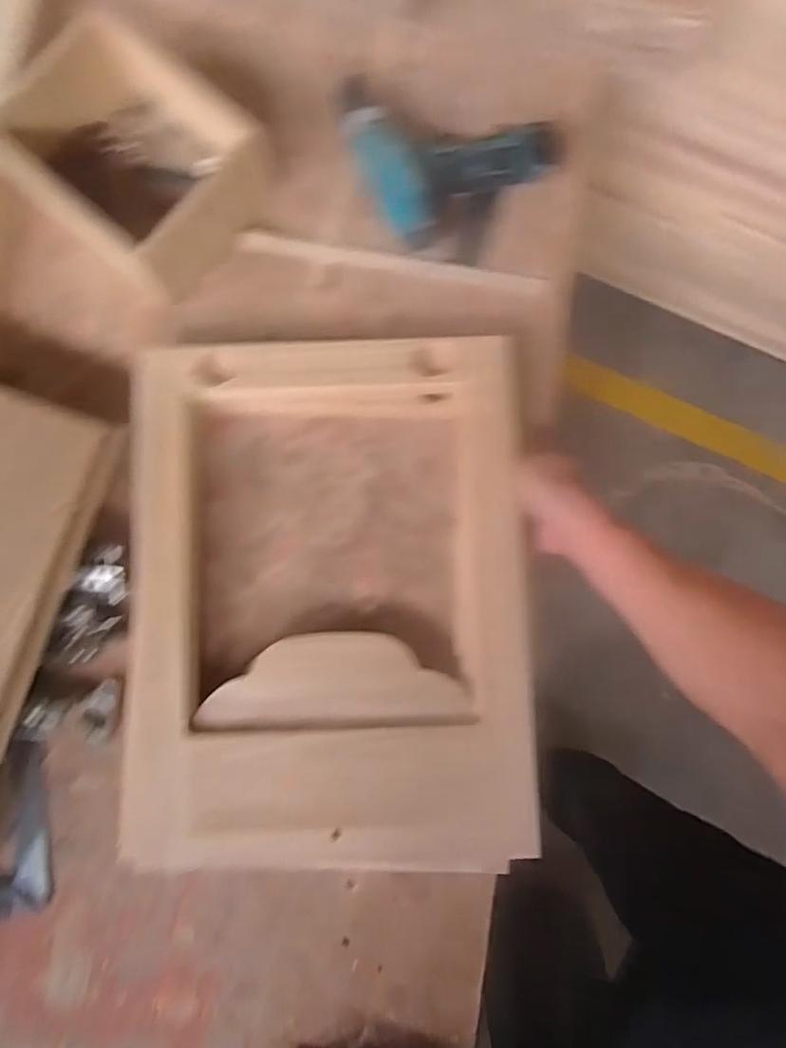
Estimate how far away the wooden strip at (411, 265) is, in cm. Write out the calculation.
Edges: (240, 241), (547, 293)
Actual size ≈ 31.7 cm
Size in the image = √((547 − 240)² + (293 − 241)²) = 311 px
Focal length ≈ 610 px
Depth = focal length × actual size ÷ size in the image = 610 × 31.7 ÷ 311 = 62.2 cm
